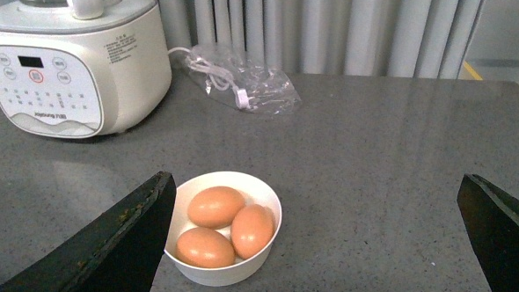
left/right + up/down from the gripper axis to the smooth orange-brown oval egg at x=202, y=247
7.9 cm left; 19.5 cm down
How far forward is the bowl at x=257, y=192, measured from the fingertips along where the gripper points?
20.4 cm
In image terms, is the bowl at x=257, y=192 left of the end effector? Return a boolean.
true
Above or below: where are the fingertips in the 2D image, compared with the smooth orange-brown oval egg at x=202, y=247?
above
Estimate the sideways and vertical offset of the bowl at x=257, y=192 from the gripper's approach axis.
3.5 cm left; 20.1 cm down
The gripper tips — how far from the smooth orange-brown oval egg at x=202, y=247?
24.6 cm
